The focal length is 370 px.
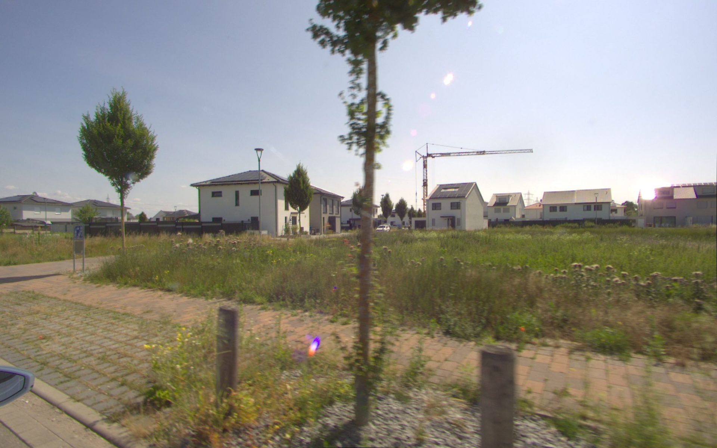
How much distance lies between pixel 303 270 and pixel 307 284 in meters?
0.76

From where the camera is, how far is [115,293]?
26.7ft

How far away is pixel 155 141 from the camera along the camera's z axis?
1352cm

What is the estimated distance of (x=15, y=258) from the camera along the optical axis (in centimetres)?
1537

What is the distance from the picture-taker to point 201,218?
4452cm

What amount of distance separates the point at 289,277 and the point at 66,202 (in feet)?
296

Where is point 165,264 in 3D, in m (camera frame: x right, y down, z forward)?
(-4.91, 0.81, 9.29)

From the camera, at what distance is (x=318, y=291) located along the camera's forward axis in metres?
6.62

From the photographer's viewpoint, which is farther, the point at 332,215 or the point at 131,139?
the point at 332,215

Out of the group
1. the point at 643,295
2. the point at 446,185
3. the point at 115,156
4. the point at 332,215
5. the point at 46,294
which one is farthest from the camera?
the point at 446,185

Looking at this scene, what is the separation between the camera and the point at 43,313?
642cm

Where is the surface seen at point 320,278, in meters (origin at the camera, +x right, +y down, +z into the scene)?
(-0.71, 0.84, 6.77)

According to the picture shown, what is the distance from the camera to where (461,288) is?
531cm

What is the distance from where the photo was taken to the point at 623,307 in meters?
4.97

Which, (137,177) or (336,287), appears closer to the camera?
(336,287)

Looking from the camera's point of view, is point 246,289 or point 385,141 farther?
point 246,289

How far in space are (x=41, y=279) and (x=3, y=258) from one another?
24.1 feet

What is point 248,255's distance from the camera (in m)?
9.31

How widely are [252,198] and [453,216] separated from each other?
38974 mm

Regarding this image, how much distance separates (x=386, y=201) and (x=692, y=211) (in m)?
66.6

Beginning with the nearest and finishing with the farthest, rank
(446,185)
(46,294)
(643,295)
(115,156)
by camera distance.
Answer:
1. (643,295)
2. (46,294)
3. (115,156)
4. (446,185)

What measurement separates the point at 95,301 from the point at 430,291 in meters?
6.68

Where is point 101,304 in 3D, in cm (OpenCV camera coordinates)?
(-500, 137, 712)
